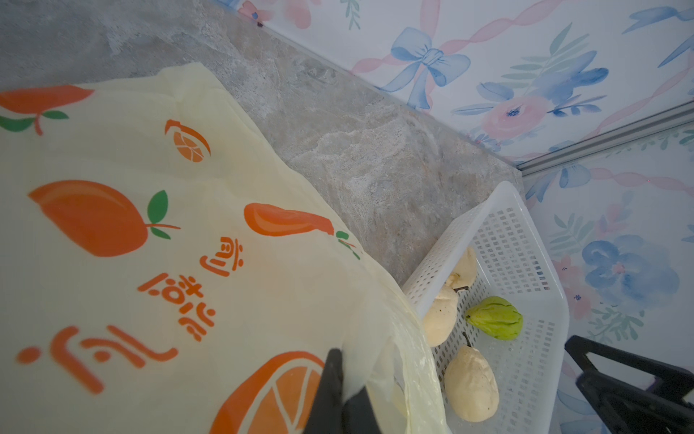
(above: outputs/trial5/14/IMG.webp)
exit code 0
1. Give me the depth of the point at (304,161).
~315 mm
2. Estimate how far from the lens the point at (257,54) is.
~307 mm
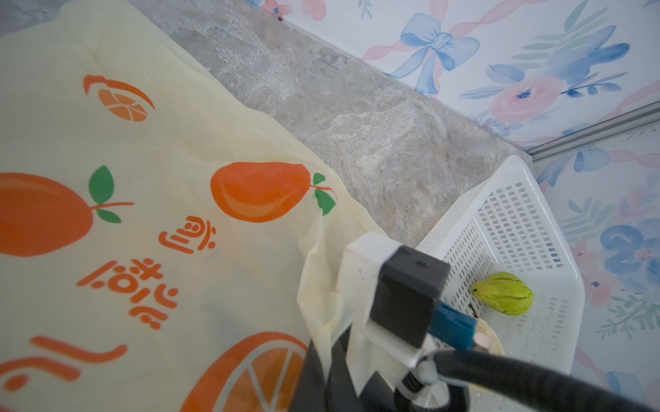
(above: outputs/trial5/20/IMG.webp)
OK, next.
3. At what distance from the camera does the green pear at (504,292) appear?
~389 mm
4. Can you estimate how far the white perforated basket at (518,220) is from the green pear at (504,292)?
~131 mm
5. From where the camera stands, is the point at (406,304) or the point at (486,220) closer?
the point at (406,304)
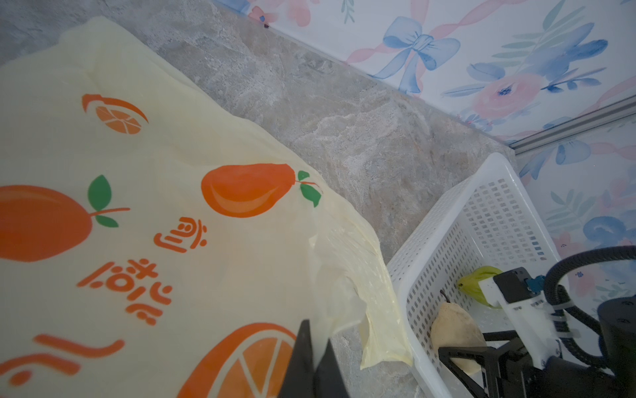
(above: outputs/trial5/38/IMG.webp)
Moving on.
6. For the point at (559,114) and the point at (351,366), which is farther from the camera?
the point at (559,114)
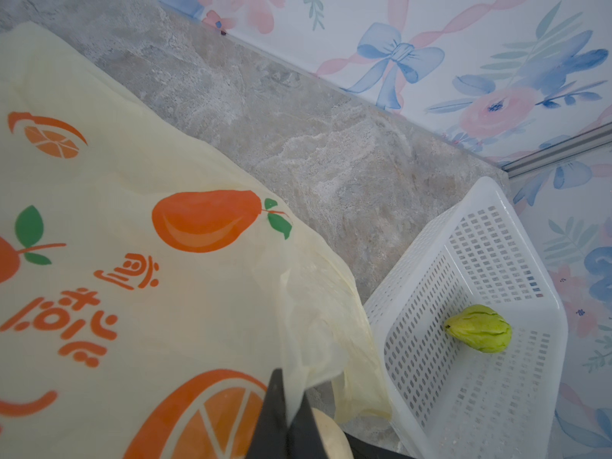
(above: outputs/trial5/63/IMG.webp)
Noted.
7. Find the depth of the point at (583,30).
~388 mm
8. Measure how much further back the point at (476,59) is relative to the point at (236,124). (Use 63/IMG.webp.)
~105 mm
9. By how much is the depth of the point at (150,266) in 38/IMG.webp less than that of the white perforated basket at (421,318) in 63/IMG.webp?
225 mm
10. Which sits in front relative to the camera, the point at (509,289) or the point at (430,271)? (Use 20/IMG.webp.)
the point at (430,271)
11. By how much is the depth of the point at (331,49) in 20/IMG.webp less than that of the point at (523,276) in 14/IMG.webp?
92 mm
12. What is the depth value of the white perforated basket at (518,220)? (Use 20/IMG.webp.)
~427 mm
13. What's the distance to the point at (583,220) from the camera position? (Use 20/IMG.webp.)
~550 mm
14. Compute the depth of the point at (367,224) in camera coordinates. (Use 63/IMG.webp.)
~393 mm
